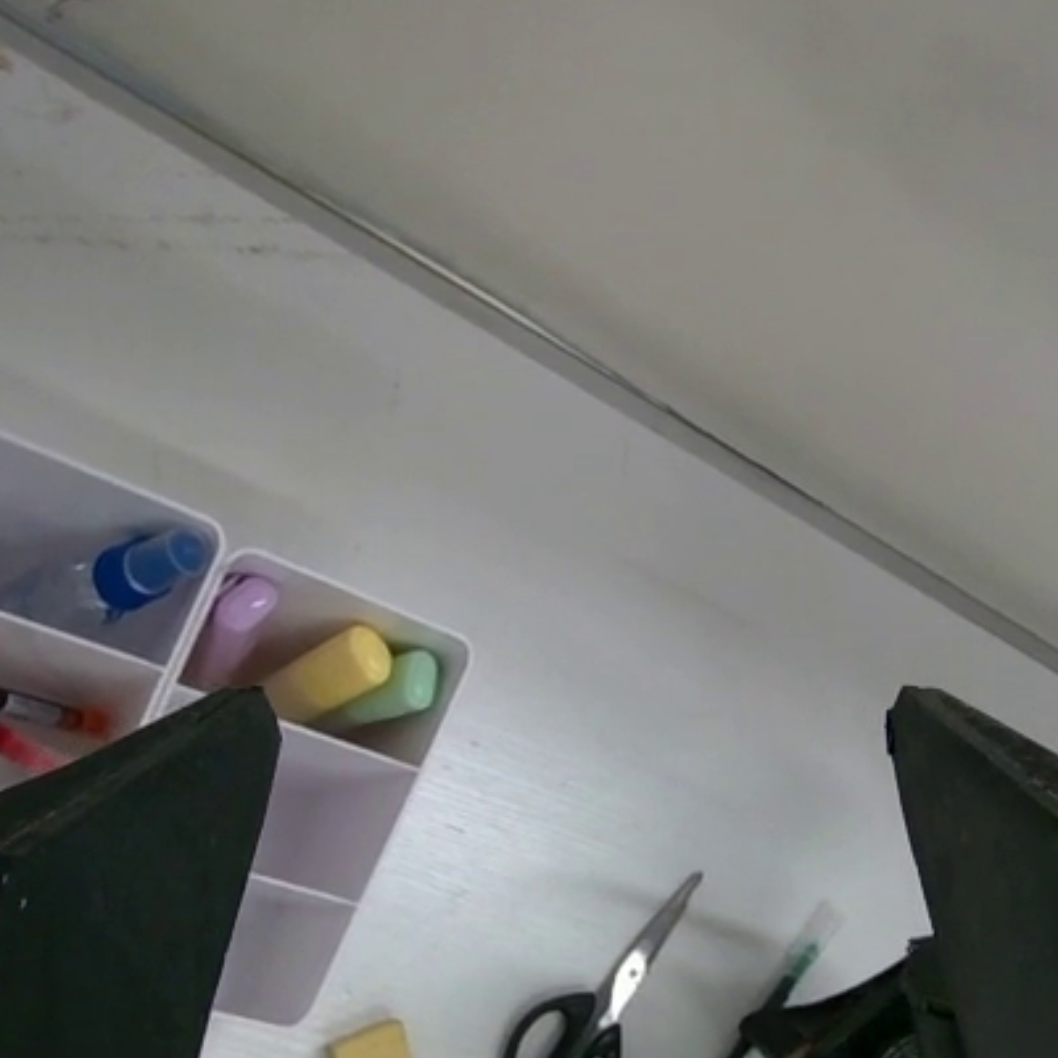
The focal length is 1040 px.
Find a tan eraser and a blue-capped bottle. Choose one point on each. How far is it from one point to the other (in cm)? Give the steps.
Tan eraser: pixel (370, 1056), depth ≈ 44.8 cm
Blue-capped bottle: pixel (83, 594), depth ≈ 35.8 cm
Offset across the image ≈ 21.6 cm
Depth offset = 44.8 - 35.8 = 9.0 cm
Straight-line distance = sqrt(offset across the image^2 + depth offset^2) = sqrt(21.6^2 + 9.0^2) = 23.4 cm
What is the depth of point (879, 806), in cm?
67.5
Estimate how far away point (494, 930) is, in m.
0.506
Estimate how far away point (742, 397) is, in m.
0.648
